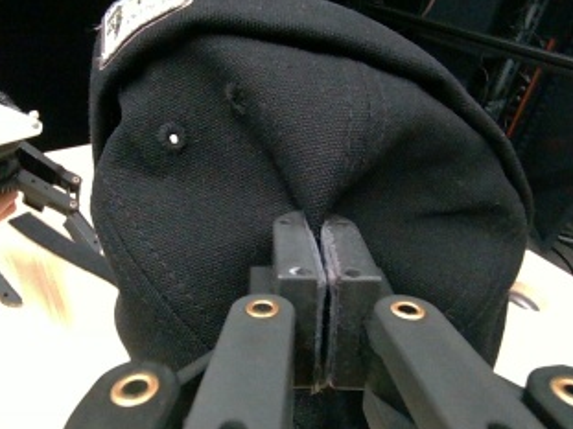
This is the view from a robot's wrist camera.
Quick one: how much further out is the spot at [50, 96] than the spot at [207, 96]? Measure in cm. 99.2 centimeters
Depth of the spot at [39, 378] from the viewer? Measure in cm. 31.5 centimeters
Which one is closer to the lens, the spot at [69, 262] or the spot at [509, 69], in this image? The spot at [69, 262]
